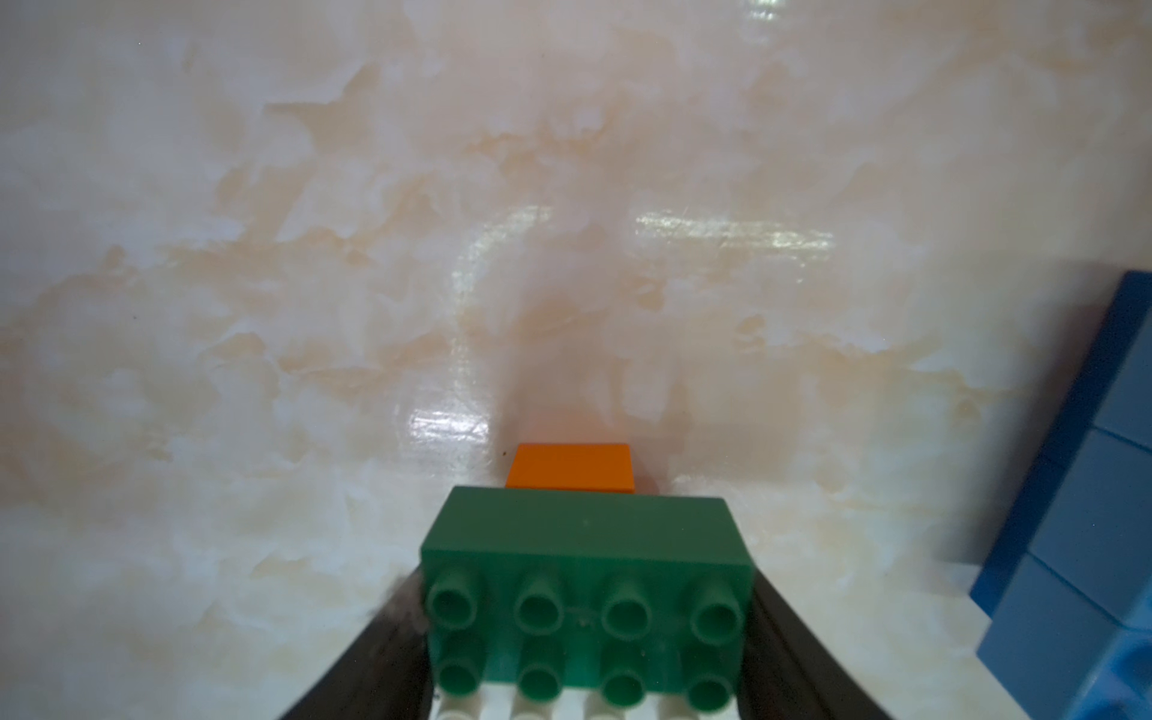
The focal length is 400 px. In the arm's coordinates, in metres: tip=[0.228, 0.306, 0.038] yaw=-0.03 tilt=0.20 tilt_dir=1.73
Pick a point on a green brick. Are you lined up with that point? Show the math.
Green brick: at (537, 553)
Going straight down, the gripper lands at: (578, 581)
Offset right in the image ≈ -0.006 m
Offset up in the image ≈ 0.025 m
Image right, in the arm's axes = (cos(yaw), sin(yaw)) = (cos(-0.03), sin(-0.03)) = (1.000, -0.030)
Image up, in the arm's axes = (-sin(yaw), cos(yaw)) = (0.030, 1.000)
Move = offset right × image right + offset up × image up = -0.006 × (1.000, -0.030) + 0.025 × (0.030, 1.000) = (-0.005, 0.025) m
New position = tip + move = (0.228, 0.306) + (-0.005, 0.025) = (0.223, 0.331) m
Length of the move = √((-0.005)² + 0.025²) = 0.025 m
Lined up (within 0.02 m)? 0.025 ≥ 0.02, so no
